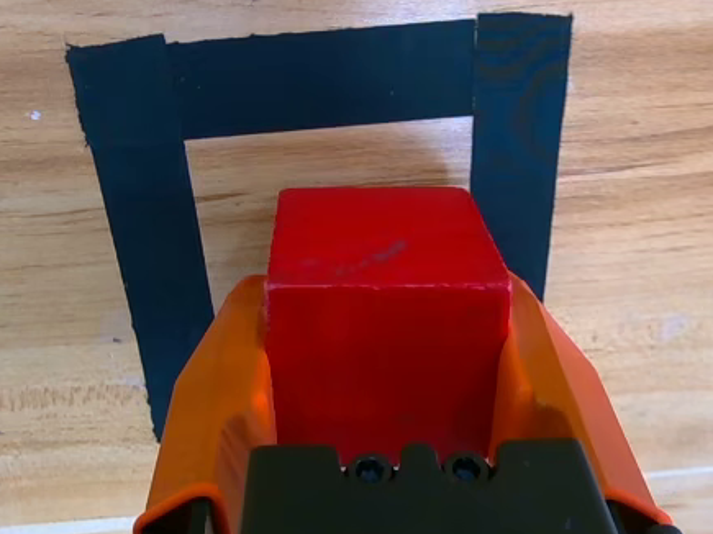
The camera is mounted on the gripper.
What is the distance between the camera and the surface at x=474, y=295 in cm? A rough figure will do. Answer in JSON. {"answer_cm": 10}
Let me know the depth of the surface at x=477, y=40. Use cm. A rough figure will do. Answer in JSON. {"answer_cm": 13}
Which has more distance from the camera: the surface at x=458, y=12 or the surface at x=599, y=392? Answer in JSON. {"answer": "surface at x=458, y=12"}
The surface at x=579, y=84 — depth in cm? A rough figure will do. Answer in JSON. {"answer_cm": 14}
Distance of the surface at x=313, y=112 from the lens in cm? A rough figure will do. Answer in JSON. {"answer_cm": 14}
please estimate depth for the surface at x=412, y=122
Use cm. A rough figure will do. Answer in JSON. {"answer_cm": 14}
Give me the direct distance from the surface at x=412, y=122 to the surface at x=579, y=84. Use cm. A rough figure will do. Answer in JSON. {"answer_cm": 4}
